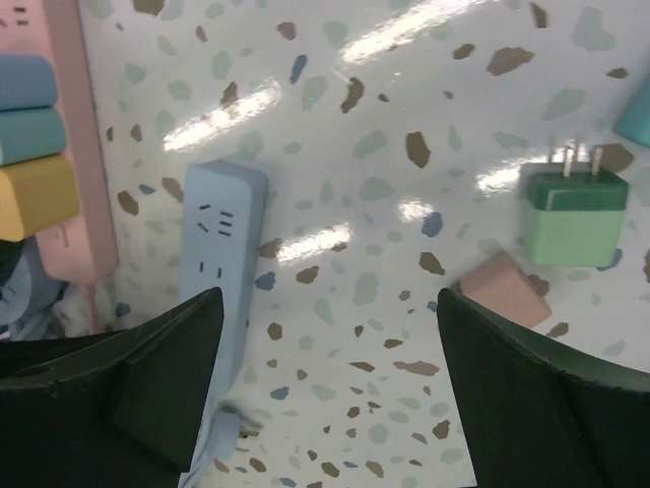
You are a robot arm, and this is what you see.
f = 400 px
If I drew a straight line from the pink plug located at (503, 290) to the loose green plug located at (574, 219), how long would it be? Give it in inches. 2.0 in
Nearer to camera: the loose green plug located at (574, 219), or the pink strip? the loose green plug
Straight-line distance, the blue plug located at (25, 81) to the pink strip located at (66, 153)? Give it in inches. 1.7 in
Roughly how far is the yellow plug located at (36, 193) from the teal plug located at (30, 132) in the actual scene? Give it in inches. 1.3 in
